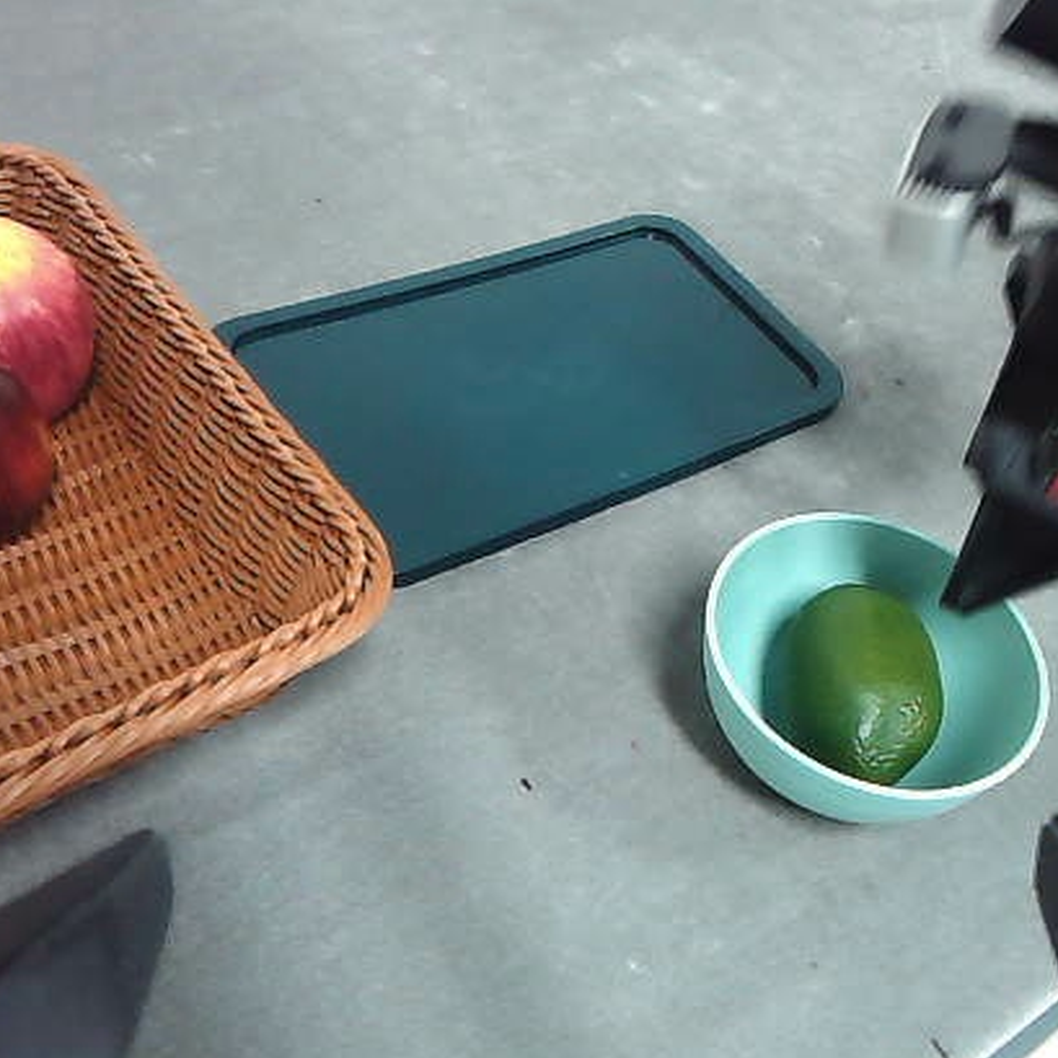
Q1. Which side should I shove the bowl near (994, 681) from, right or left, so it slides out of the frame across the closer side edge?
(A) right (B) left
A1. (B) left

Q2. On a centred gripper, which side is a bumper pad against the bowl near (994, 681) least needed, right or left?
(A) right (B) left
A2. (B) left

